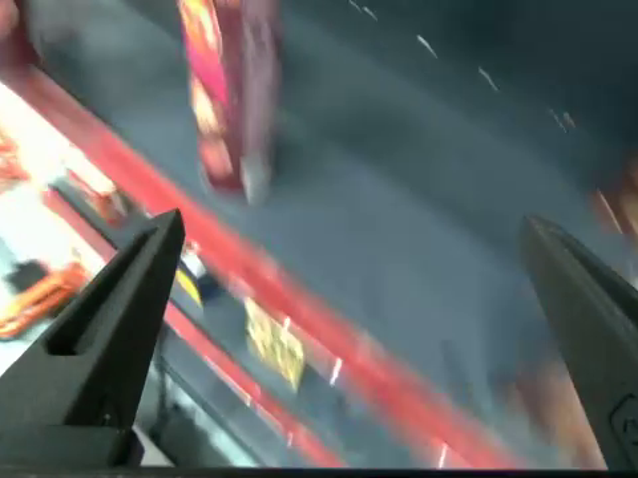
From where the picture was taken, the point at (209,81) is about 28.3 cm away.
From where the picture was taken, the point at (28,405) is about 6.7 cm away.
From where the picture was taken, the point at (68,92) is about 43.3 cm away.
